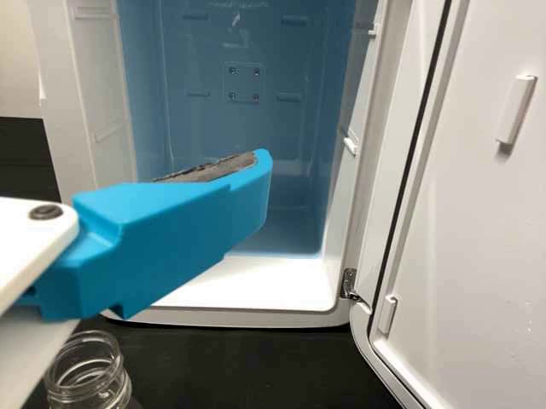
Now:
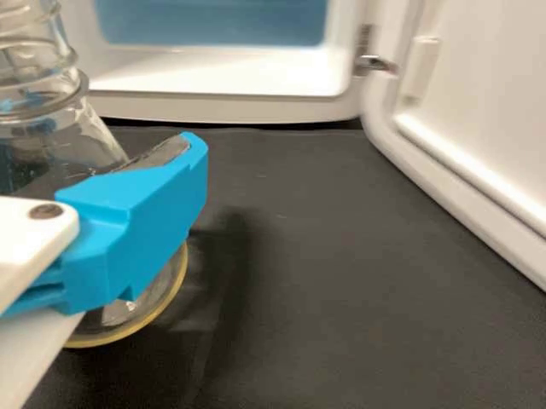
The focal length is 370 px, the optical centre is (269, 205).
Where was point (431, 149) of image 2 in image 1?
[401, 377]
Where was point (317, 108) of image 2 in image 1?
[313, 317]
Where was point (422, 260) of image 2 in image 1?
out of view
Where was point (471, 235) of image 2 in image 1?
out of view
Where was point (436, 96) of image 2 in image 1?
[400, 337]
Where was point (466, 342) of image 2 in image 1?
out of view
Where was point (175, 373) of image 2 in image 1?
out of view
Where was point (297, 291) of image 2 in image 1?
out of view
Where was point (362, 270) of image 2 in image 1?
out of view
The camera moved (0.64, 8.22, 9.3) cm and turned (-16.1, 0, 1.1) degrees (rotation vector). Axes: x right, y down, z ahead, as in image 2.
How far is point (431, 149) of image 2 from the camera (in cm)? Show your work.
Same point in image 1: (401, 377)
Lens distortion: small
Without the rotation = (401, 377) rotated by (16.1, 0, -1.1) degrees = (392, 260)
Parallax in y = 260 - 149 = 111 px
Pixels from centre = 260 - 205 = 55 px
Depth = (focal length × move down - pixels from centre × move ahead) / parallax = (370 × 8.22 - 55 × 9.3) / 111 = (3041.4 - 511.5) / 111 = 2529.9 / 111 = 22.8 cm
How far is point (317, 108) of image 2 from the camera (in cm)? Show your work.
Same point in image 1: (313, 317)
Lens distortion: small
Without the rotation = (313, 317) rotated by (16.1, 0, -1.1) degrees = (312, 209)
Parallax in y = 209 - 108 = 101 px
Pixels from centre = 209 - 205 = 4 px
Depth = (focal length × move down - pixels from centre × move ahead) / parallax = (370 × 8.22 - 4 × 9.3) / 101 = (3041.4 - 37.2) / 101 = 3004.2 / 101 = 29.7 cm
